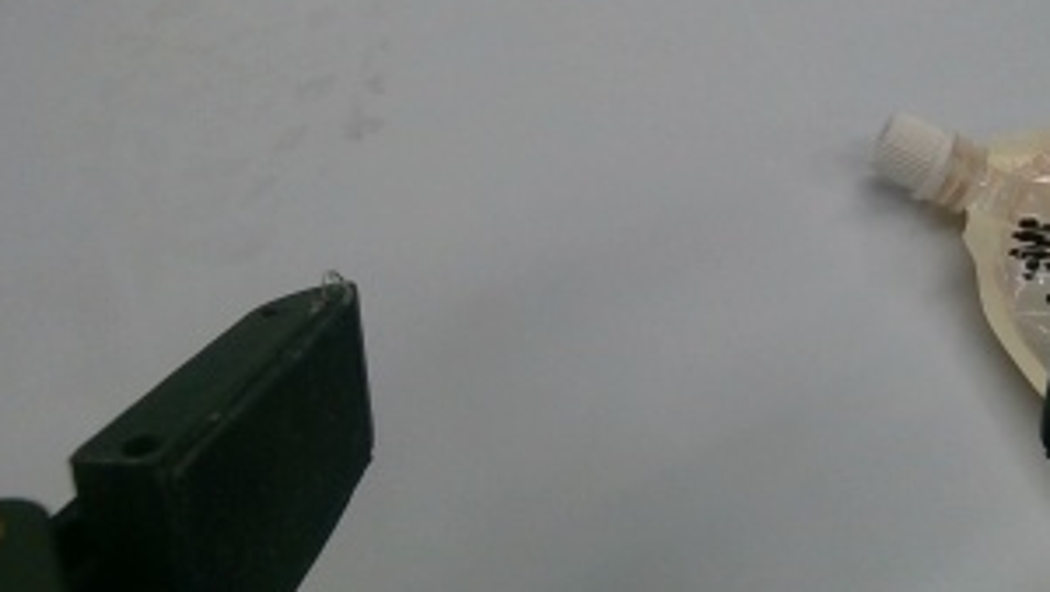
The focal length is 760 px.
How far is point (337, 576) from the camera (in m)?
0.15
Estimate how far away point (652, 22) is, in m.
0.27
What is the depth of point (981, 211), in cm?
19.5
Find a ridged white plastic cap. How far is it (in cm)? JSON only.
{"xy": [915, 145], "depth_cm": 19.8}
